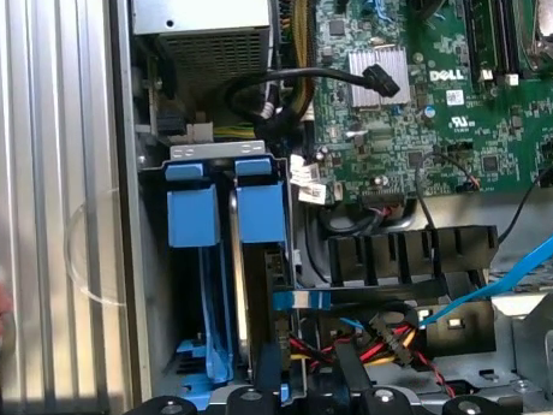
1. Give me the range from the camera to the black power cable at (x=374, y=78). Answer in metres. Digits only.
0.296
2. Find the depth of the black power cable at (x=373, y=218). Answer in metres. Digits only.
0.349
